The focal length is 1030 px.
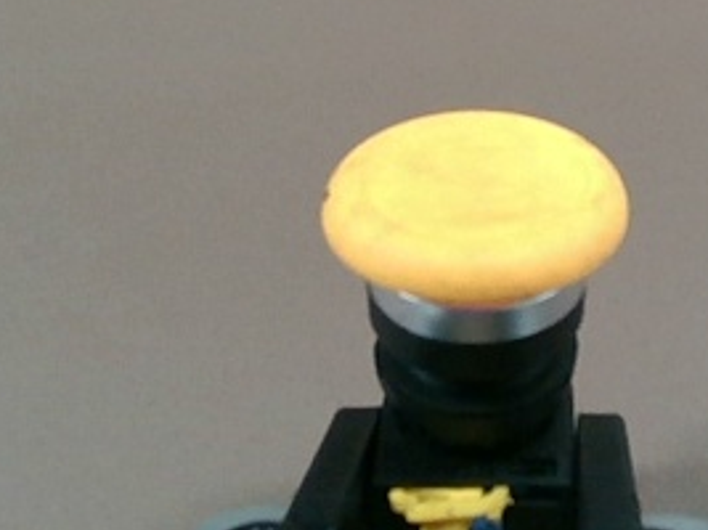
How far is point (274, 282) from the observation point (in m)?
0.236

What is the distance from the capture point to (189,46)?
0.958 ft

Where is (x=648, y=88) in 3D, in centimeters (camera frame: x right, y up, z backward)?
(7.4, 4.4, -24.9)

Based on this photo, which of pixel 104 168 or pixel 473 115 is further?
pixel 104 168

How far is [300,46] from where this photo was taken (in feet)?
0.929

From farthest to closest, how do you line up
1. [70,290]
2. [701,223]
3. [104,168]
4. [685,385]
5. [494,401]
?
[104,168]
[70,290]
[701,223]
[685,385]
[494,401]

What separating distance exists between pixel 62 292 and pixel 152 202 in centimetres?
2.9

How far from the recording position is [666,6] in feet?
0.869

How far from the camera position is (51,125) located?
0.283 metres

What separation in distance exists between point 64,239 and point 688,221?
14.5cm

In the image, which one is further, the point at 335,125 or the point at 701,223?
the point at 335,125

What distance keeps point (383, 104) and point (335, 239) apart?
14.0cm

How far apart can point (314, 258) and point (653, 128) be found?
0.086m

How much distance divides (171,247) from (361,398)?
0.064 metres

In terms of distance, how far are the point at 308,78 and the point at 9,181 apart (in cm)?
7.8

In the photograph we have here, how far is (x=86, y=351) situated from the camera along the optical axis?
23.6cm

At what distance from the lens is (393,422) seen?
14.2 cm

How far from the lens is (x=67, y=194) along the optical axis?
0.266m

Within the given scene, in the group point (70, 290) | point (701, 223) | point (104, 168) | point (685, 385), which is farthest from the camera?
point (104, 168)

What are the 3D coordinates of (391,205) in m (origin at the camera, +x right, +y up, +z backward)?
(0.005, 0.007, -0.127)

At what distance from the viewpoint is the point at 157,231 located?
0.828ft

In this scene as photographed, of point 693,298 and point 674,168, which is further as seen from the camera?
point 674,168

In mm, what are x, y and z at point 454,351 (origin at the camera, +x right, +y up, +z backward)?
(12, -10, -125)
